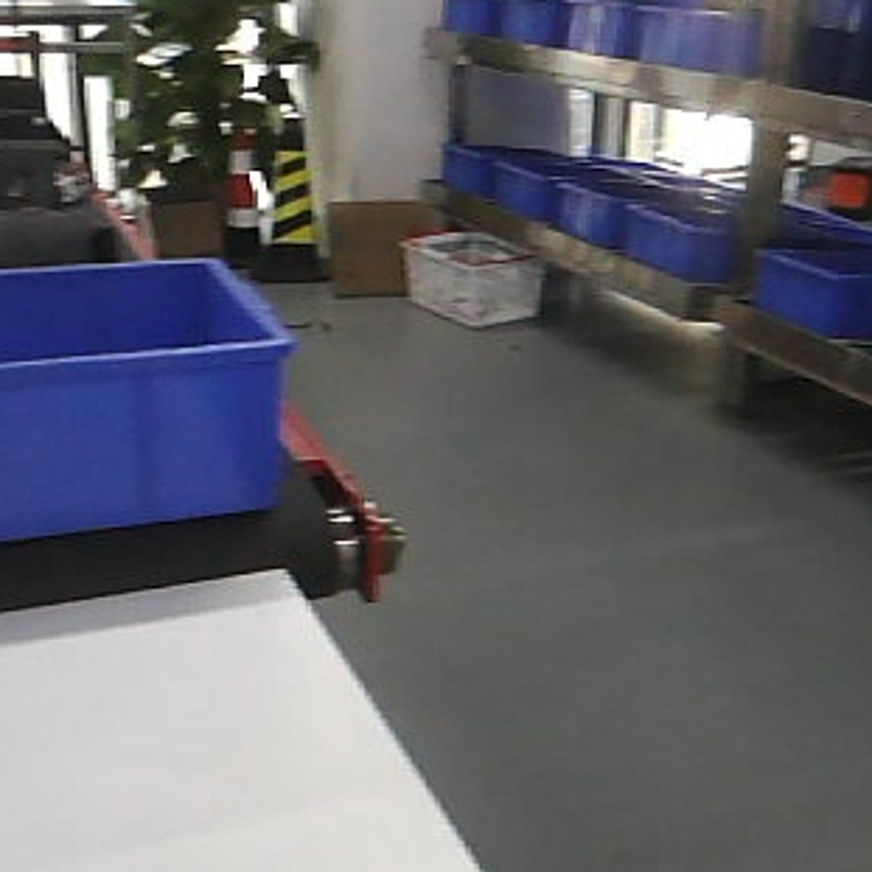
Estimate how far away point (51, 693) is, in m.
1.112
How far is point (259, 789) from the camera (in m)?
1.002
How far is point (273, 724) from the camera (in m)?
1.080
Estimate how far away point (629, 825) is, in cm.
216.3
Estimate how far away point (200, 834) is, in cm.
94.8
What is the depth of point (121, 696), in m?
1.109
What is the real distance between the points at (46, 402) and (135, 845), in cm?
46.4
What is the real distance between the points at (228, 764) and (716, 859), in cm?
122.6
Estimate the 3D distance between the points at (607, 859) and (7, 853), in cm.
129.4
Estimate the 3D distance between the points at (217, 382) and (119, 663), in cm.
27.7
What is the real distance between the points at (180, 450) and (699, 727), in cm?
137.1
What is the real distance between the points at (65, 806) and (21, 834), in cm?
3.8
